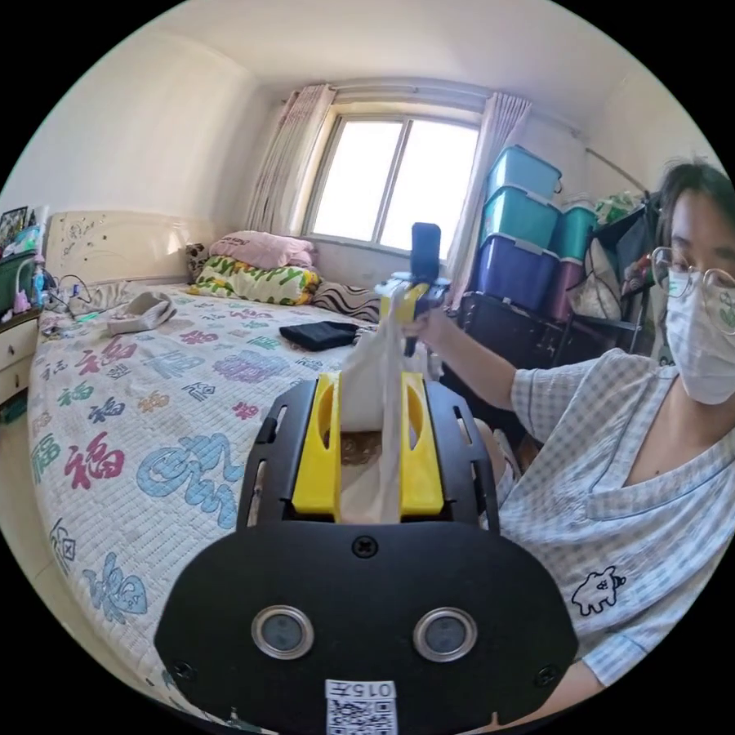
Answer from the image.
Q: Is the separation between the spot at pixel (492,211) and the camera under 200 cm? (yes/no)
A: yes
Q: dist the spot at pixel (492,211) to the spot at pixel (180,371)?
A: 171.8 cm
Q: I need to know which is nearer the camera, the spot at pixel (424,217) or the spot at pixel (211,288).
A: the spot at pixel (211,288)
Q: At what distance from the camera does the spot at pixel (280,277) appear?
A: 147.0 cm
